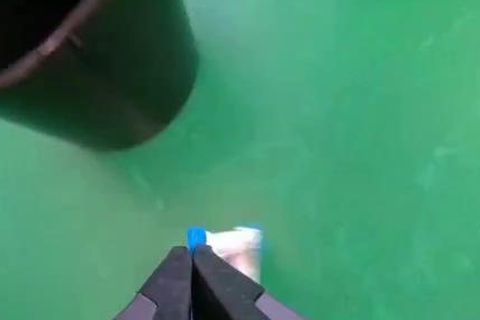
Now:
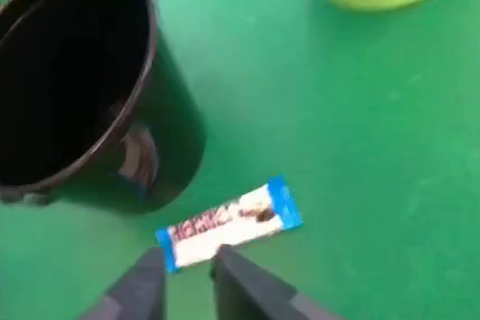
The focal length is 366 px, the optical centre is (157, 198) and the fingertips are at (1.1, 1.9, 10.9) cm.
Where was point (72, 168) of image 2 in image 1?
[16, 73]
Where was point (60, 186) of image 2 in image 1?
out of view
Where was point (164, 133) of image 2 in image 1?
[140, 50]
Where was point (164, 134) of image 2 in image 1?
[140, 52]
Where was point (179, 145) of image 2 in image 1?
[162, 71]
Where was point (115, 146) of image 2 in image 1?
[73, 53]
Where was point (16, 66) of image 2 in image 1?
out of view
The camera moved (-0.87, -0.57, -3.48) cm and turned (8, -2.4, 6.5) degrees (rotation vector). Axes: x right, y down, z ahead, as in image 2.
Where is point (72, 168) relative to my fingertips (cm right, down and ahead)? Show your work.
Match in image 1: (16, 73)
Lens distortion: small
Corrected for the turn = (16, 73) rotated by (-8, 2.4, -6.5) degrees = (28, 144)
Parallax in x = 28 - 72 = -44 px
Pixels from centre = 28 - 157 = -129 px
Depth = (focal length · move right - pixels from centre · move ahead) / parallax = (366 · (-0.87) - (-129) · (-3.48)) / (-44) = (-318.42 - 448.92) / (-44) = -767.34 / (-44) = 17.4 cm
Right of the camera = (x - centre x) · depth / focal length = (72 - 157) · 17.4 / 366 = -4.0 cm
Down from the camera = (y - centre y) · depth / focal length = (168 - 198) · 17.4 / 366 = -1.4 cm
Offset = (right, down, depth) - fingertips = (-4.0, -1.4, 17.4) - (1.1, 1.9, 10.9) = (-5.1, -3.3, 6.5) cm
Between the fingers? no
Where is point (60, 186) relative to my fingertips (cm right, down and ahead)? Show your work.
Match in image 1: out of view, so can't triangulate
Estimated depth ≈ 17.1 cm
Right of the camera = (x - centre x) · depth / focal length = (60 - 157) · 17.1 / 366 = -4.5 cm
Down from the camera = (y - centre y) · depth / focal length = (186 - 198) · 17.1 / 366 = -0.6 cm
Offset = (right, down, depth) - fingertips = (-4.5, -0.6, 17.1) - (1.1, 1.9, 10.9) = (-5.6, -2.5, 6.2) cm
Between the fingers? no
